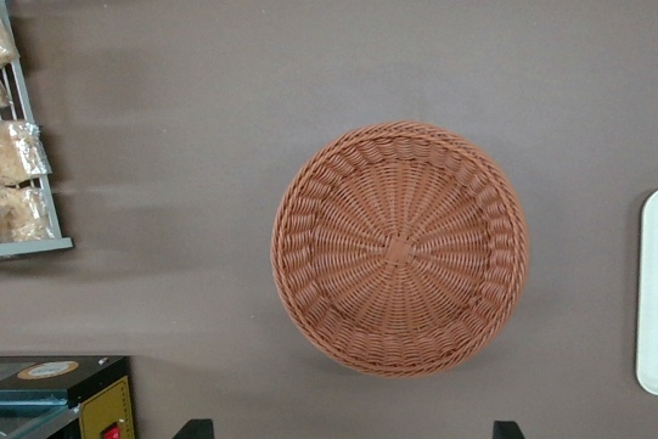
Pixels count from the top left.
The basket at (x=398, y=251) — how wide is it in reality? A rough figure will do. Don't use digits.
Twenty-nine centimetres.
